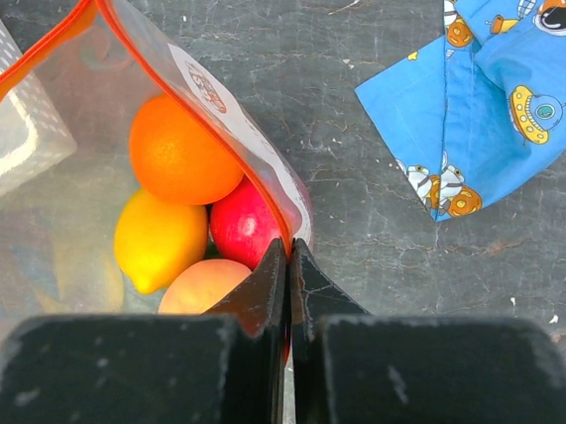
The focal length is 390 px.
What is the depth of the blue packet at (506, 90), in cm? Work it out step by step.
True span ≈ 18.8 cm
Edge pixels: (444, 0), (554, 160)
Span in the image = √((554 - 444)² + (160 - 0)²) = 194 px
Depth = focal length × true span / span in the image = 390 × 18.8 / 194 = 37.8 cm
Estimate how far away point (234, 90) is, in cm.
37.3
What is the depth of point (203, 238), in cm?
28.7
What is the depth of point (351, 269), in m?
0.379
